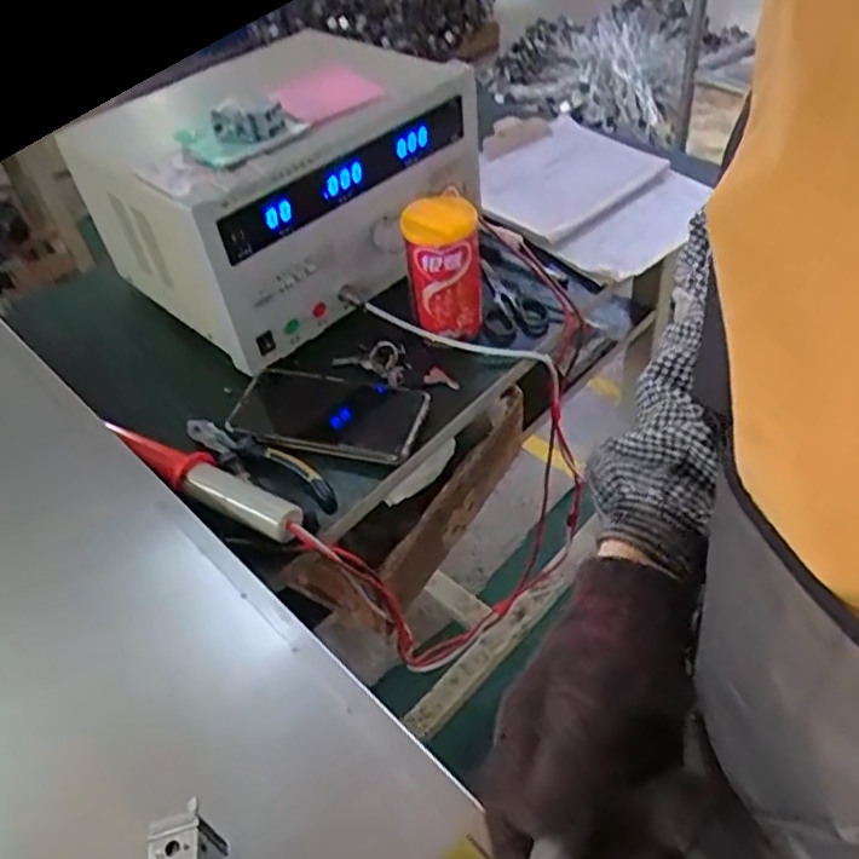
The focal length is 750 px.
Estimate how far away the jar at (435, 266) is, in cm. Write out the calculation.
Edges: (443, 193), (450, 337)
Physical size ≈ 12.9 cm
Size in pixels = √((450 - 443)² + (337 - 193)²) = 144 px
Distance = focal length × physical size / size in pixels = 750 × 12.9 / 144 = 67.2 cm
